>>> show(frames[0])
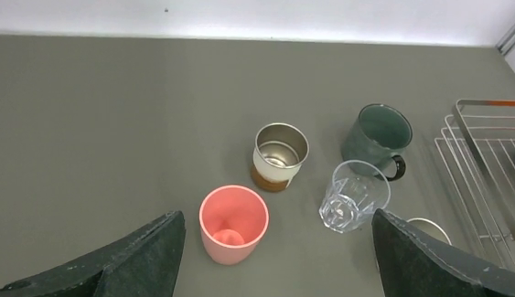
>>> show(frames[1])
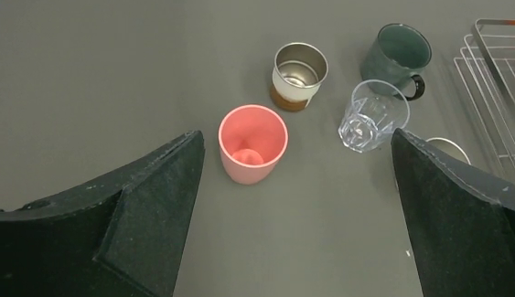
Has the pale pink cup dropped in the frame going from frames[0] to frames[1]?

no

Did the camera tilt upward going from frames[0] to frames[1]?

no

